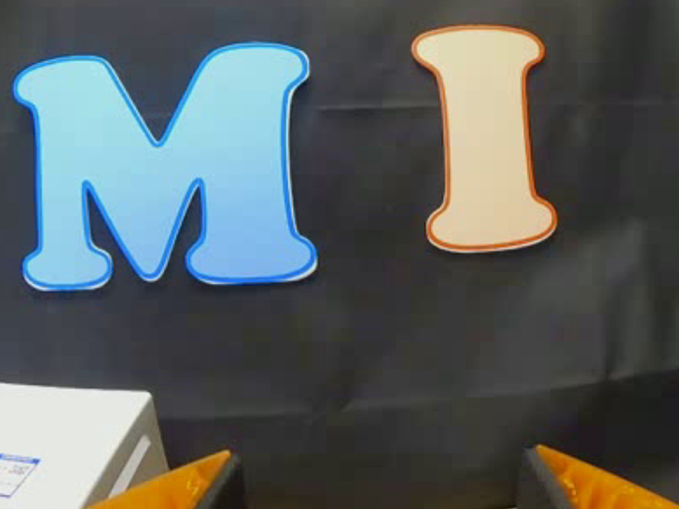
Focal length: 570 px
Input: what depth is the surface at x=400, y=236 at
[cm]
Output: Depth: 64 cm.
Input: 90 cm: is the surface at x=348, y=504 farther than that from the camera? Return a boolean.
Output: False
Input: Please report the distance between the lens and the surface at x=576, y=220. [cm]
Output: Close to 65 cm.
Input: how far is the surface at x=400, y=236 from the surface at x=348, y=504 in real life
[cm]
Output: roughly 38 cm
Input: Quick one: depth of the surface at x=294, y=424 in cm?
Output: 63 cm from the camera.
Input: Let me know whether the surface at x=156, y=211 is farther from the camera than 40 cm. Return a boolean.
Output: True
